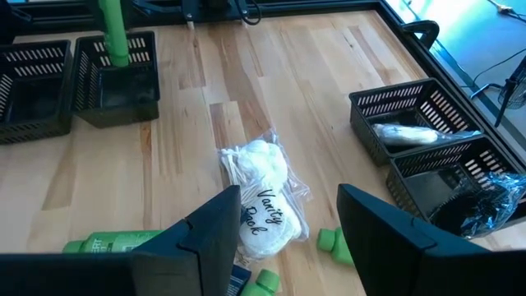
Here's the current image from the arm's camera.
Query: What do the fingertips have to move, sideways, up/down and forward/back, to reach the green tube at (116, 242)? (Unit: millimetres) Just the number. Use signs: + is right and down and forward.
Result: [-168, 131, 126]
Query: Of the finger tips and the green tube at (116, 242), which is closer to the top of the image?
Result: the finger tips
